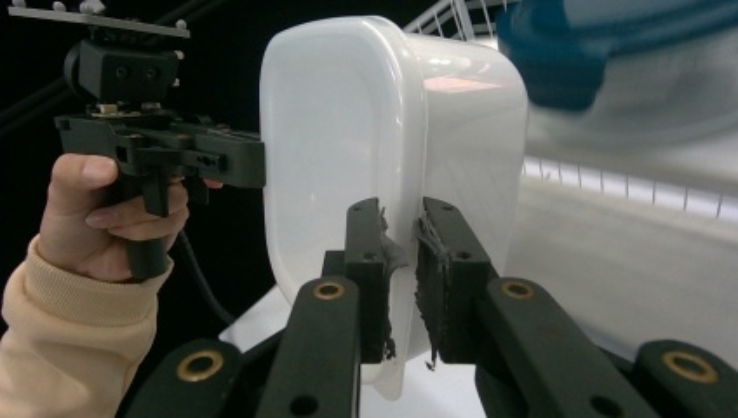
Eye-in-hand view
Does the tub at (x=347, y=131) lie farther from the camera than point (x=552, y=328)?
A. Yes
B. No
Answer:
A.
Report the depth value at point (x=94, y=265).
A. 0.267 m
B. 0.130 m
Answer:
A.
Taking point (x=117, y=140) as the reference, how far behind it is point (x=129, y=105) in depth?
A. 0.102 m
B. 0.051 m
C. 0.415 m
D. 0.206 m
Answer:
B.
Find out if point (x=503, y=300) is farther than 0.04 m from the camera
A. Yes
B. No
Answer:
A.
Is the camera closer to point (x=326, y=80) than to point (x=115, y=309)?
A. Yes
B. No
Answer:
A.
